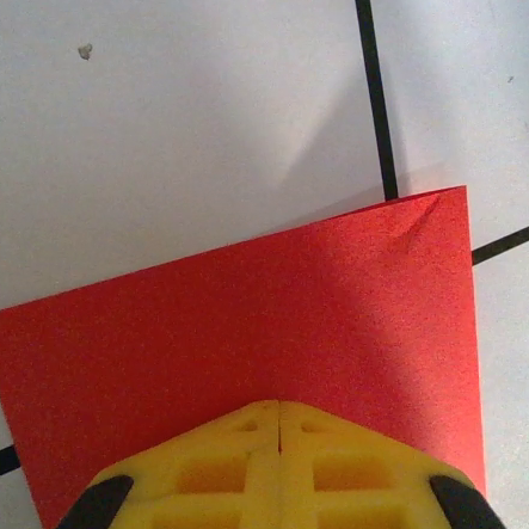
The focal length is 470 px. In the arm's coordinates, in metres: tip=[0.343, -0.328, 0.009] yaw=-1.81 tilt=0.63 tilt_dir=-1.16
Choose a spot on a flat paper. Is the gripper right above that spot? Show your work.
Flat paper: at (246, 311)
Spot straight below the gripper: (271, 423)
Error right in the image ~ -0.007 m
Error up in the image ~ 0.024 m
Image right, in the arm's axes = (cos(yaw), sin(yaw)) = (cos(-1.81), sin(-1.81)) = (-0.237, -0.972)
Image up, in the arm's axes = (-sin(yaw), cos(yaw)) = (0.972, -0.237)
Move = error right * image right + error up * image up = -0.007 * (-0.237, -0.972) + 0.024 * (0.972, -0.237) = (0.025, 0.001) m
Target = tip + move = (0.343, -0.328) + (0.025, 0.001) = (0.368, -0.327) m
Length of the move = sqrt(0.025**2 + 0.001**2) = 0.025 m
Lined up (within 0.02 m)? 0.025 >= 0.02, so no
